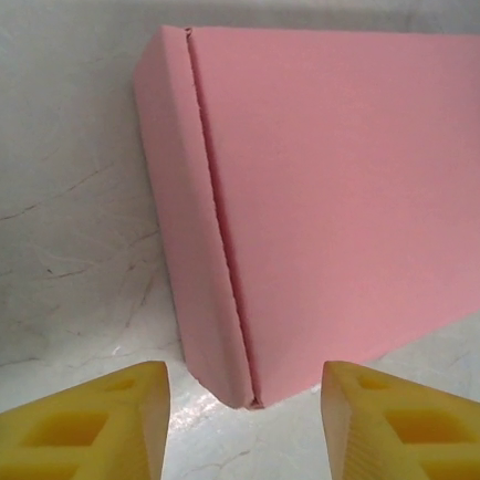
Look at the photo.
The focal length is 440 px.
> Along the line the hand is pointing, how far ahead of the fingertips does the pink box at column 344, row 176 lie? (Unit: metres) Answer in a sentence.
The approach depth from the fingertips to the pink box at column 344, row 176 is about 0.054 m.
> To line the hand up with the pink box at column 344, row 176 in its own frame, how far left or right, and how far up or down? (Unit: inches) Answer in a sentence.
The in-plane displacement from the gripper axis to the pink box at column 344, row 176 amounts to 1.2 in to the right and 1.1 in up.
